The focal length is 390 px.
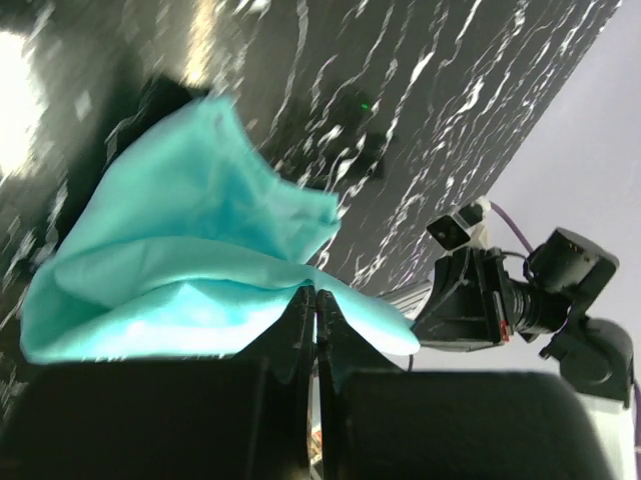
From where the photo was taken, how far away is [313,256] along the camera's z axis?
0.437 metres

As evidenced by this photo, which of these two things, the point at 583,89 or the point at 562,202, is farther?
the point at 562,202

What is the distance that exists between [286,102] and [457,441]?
26.7 centimetres

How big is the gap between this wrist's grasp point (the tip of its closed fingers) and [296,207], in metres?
0.199

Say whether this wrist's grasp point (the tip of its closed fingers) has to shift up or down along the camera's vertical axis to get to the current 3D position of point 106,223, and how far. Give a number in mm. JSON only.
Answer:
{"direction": "up", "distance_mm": 31}

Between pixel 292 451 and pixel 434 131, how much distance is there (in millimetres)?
416

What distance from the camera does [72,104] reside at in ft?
0.610

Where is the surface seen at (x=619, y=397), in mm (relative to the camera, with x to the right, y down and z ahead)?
(286, 148, 371)

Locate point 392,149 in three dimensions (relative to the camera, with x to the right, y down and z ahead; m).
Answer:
(0.071, -0.096, 0.397)

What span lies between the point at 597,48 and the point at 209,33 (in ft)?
2.039

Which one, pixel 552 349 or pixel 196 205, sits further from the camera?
pixel 552 349

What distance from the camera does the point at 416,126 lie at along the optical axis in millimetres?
398

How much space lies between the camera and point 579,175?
0.631 metres

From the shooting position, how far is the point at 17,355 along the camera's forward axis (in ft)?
0.860

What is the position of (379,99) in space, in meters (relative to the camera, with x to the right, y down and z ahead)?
(0.049, -0.123, 0.332)

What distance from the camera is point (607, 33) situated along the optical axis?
0.563 metres

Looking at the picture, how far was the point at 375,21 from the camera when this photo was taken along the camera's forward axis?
273 millimetres

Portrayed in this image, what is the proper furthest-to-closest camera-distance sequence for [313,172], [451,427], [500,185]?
[500,185]
[313,172]
[451,427]

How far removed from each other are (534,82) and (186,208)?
49.4 centimetres

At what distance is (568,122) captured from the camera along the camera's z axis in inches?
24.72

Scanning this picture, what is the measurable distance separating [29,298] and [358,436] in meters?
0.252

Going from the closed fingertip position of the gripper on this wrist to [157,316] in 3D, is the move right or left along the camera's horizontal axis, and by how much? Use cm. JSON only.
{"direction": "left", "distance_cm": 8.5}

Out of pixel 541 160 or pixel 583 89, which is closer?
pixel 583 89

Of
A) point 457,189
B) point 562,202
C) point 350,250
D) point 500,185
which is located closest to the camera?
point 350,250

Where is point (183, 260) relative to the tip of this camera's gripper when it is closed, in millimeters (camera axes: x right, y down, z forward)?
(-70, -11, 53)

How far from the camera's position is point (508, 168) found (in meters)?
0.678

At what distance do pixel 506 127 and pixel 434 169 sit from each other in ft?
0.506
